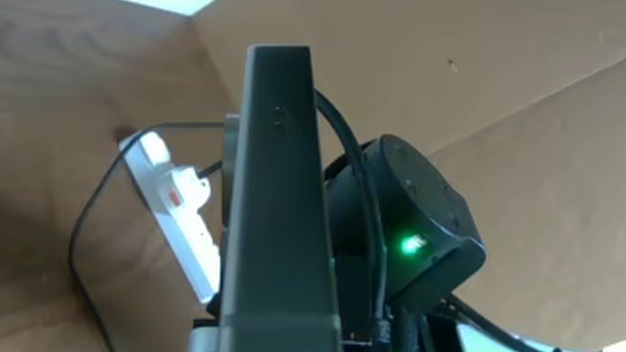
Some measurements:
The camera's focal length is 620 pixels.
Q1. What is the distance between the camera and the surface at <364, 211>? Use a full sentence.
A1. The depth of the surface at <364, 211> is 0.251 m.

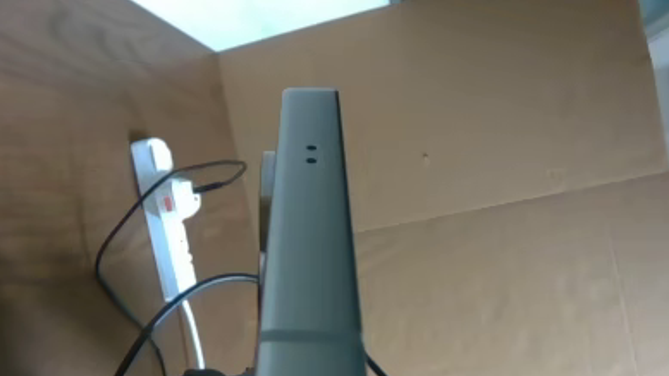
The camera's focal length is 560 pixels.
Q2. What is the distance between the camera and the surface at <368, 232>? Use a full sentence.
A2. The depth of the surface at <368, 232> is 1.049 m.

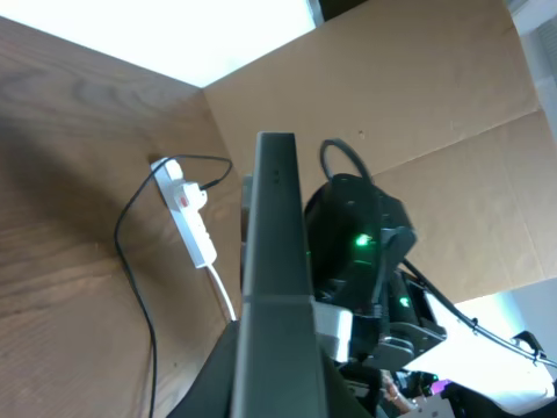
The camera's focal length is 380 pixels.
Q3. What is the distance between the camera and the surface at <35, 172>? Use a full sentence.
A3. The depth of the surface at <35, 172> is 0.435 m.

